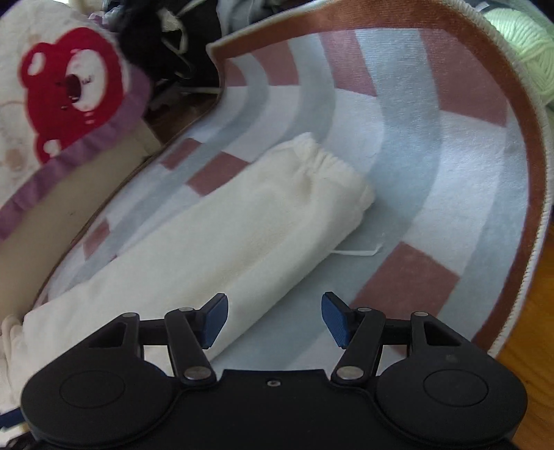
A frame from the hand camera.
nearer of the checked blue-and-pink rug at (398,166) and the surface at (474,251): surface at (474,251)
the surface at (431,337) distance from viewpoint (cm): 7.4
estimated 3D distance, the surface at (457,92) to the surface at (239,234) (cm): 21.8
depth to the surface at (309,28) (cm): 19.3
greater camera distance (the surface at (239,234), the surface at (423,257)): surface at (239,234)
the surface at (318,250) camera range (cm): 17.5
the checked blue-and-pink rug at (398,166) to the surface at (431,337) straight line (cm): 16.6
